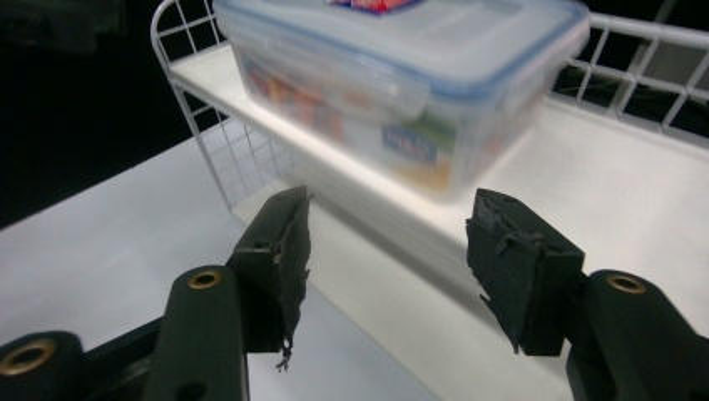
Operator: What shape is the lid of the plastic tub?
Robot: Rectangular with rounded corners
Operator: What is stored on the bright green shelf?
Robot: The shelf is white, not green; it holds a plastic container.
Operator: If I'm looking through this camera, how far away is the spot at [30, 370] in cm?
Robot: 5.2
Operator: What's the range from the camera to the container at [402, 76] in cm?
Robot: 16.9
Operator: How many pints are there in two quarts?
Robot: Four pints
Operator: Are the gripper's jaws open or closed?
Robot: The gripper is open, with a wide gap between its jaws.
